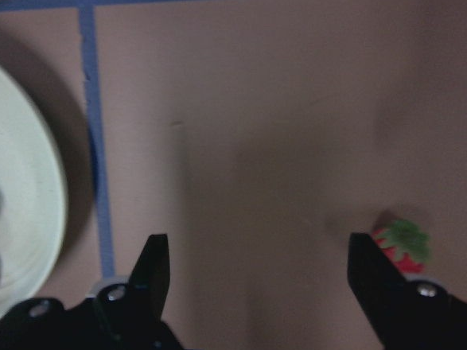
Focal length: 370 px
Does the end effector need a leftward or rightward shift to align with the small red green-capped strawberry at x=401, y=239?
right

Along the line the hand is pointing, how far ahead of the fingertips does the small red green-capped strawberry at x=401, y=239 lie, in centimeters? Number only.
4.2

